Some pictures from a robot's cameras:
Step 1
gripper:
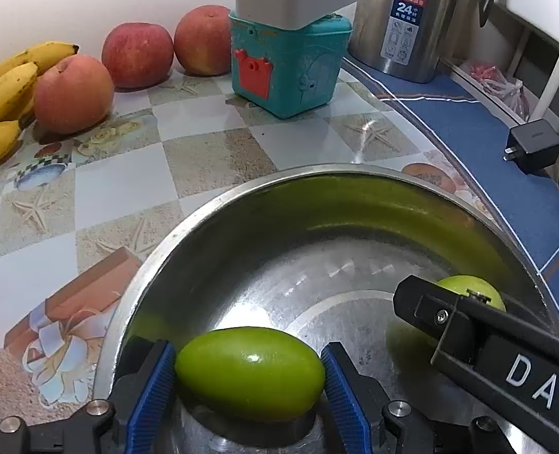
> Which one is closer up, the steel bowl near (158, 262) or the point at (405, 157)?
the steel bowl near (158, 262)
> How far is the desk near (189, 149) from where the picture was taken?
approximately 21.2 cm
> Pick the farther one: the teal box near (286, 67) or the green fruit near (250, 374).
the teal box
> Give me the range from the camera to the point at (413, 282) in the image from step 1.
approximately 12.4 cm
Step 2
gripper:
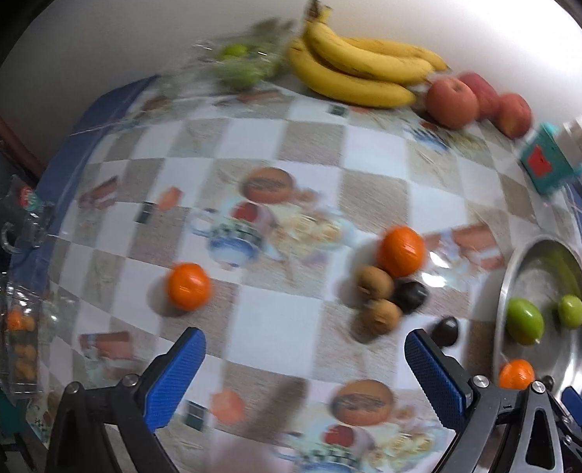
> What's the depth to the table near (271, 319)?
approximately 17.5 cm
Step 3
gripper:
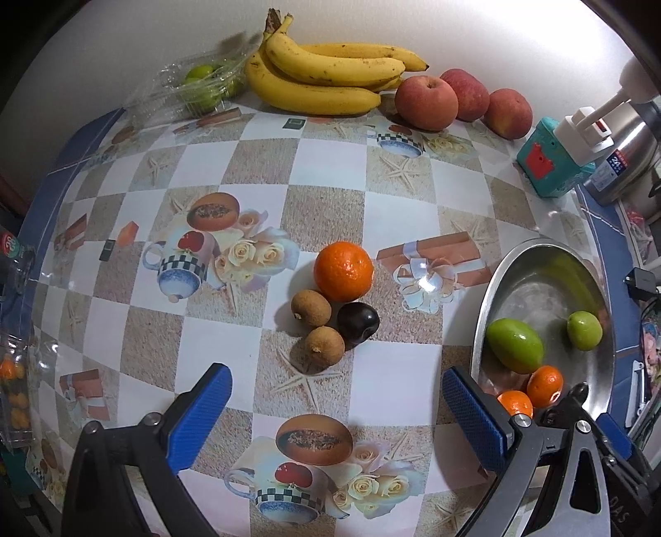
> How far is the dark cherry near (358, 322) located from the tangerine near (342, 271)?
approximately 3.4 cm
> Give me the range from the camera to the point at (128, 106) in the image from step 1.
approximately 25.0 cm
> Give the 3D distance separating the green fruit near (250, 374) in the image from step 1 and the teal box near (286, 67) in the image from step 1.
approximately 20.4 cm
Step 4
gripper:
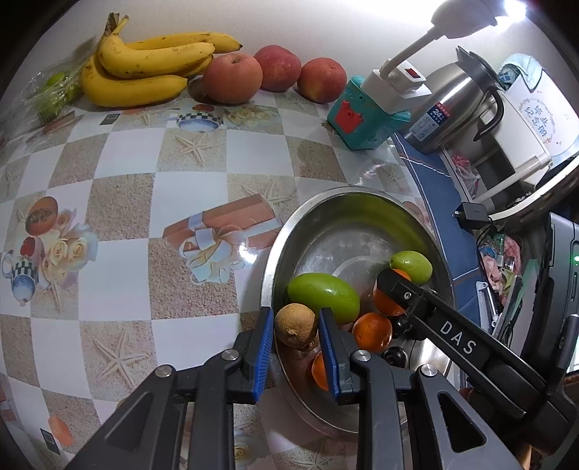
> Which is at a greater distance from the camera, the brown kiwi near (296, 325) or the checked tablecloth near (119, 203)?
the checked tablecloth
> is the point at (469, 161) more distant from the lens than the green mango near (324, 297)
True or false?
true
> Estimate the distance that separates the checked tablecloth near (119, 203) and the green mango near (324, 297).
approximately 18.3 cm
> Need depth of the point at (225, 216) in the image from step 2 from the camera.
approximately 21.2 cm
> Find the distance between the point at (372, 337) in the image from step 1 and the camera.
approximately 14.6 cm
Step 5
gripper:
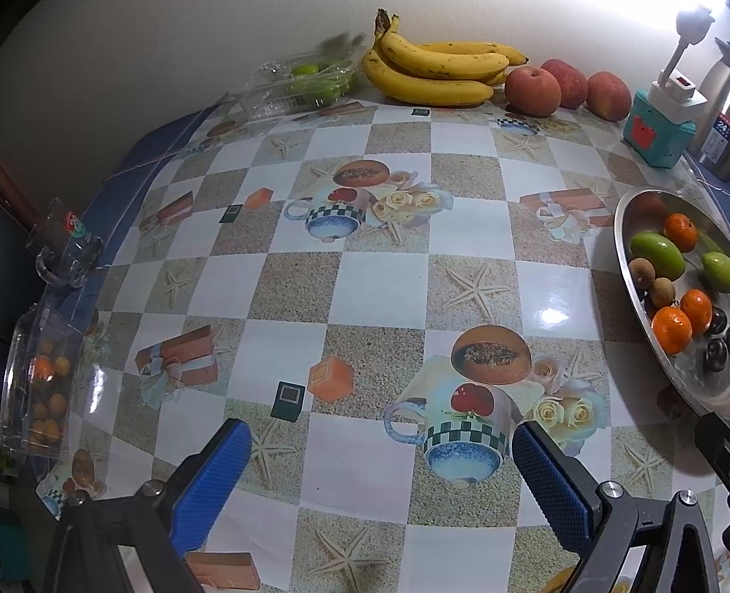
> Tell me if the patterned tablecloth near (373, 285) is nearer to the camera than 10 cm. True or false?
false
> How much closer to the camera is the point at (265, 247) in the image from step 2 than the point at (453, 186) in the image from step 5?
6.6 cm
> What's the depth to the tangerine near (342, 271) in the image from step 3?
approximately 15.5 cm
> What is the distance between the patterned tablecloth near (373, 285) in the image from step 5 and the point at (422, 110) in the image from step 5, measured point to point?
approximately 25.6 cm
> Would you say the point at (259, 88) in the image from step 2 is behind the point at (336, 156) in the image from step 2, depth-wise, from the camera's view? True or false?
true
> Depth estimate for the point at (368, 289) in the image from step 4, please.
approximately 20.9 cm
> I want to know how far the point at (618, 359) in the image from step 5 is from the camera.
approximately 16.8 cm
